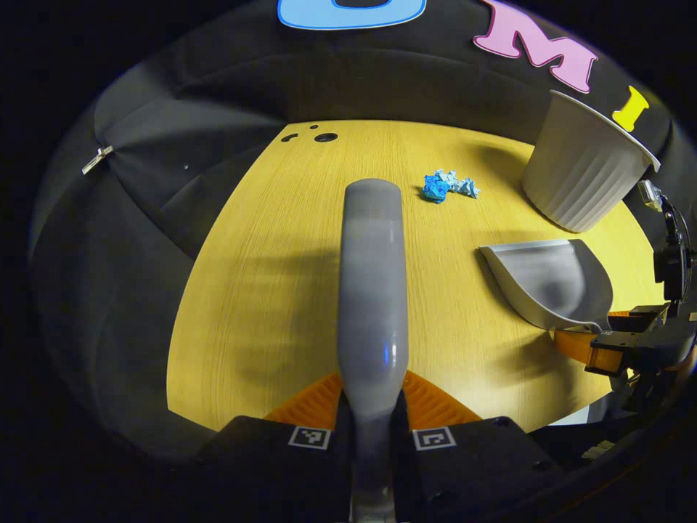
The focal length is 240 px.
For this image, determine the depth of the point at <383, 193>. No need to be exact.

14 cm or so.

Guess how far the point at <247, 292> is from the lens. No need to be exact.

Roughly 25 cm.

How far from the camera would you say the point at <375, 168> is? No need to be exact.

Roughly 38 cm.

The point at <522, 211> vs the point at <374, 120>: is the first one farther from the camera? Write 1 for yes and 0 for no.

0

camera to the point at <278, 110> distance pls
No need to be exact.

46 cm from the camera.

